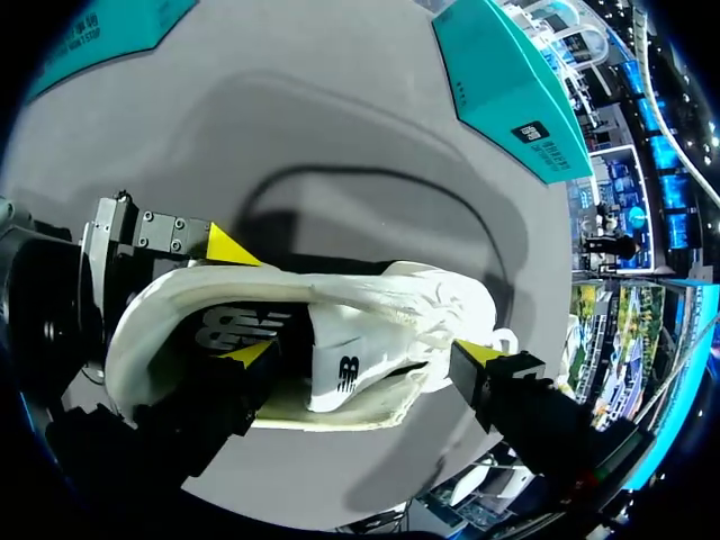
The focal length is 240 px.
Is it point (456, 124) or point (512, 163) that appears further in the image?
point (512, 163)

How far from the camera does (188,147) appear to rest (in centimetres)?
13.8

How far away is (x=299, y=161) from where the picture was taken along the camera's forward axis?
0.18 metres

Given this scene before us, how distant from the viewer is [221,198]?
0.15 m

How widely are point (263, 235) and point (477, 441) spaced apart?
47.6cm

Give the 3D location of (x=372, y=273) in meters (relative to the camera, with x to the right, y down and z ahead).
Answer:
(0.007, 0.013, 0.213)

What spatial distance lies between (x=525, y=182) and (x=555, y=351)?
485 mm

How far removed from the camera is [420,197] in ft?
0.79

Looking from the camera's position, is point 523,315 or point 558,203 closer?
point 523,315

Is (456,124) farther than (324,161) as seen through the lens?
Yes

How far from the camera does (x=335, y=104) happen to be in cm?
19.8

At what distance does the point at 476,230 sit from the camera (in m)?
0.29

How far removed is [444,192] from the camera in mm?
260

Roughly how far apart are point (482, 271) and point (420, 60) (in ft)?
1.07

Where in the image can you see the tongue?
(338,377)

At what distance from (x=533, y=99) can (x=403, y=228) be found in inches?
9.83

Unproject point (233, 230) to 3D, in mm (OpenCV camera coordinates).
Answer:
(-98, -22, 159)

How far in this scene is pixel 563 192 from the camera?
20.93 inches
